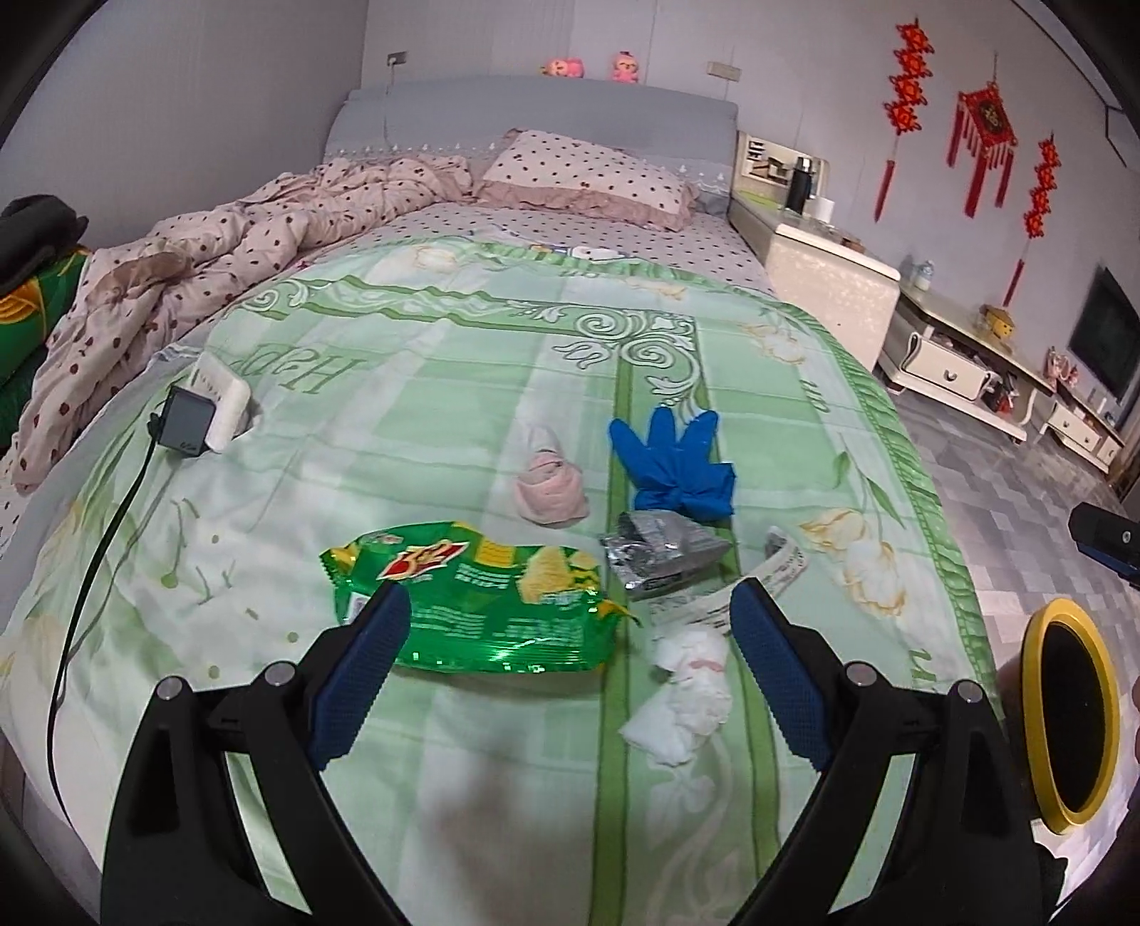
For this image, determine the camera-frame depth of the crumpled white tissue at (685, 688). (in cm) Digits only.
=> 20.3
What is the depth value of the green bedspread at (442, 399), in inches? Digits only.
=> 16.2
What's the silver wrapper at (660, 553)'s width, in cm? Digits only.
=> 6.4
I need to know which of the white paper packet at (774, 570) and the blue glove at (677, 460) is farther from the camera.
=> blue glove
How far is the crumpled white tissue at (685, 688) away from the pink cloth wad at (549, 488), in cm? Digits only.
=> 16.0
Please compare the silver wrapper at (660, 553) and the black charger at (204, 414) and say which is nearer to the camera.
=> silver wrapper
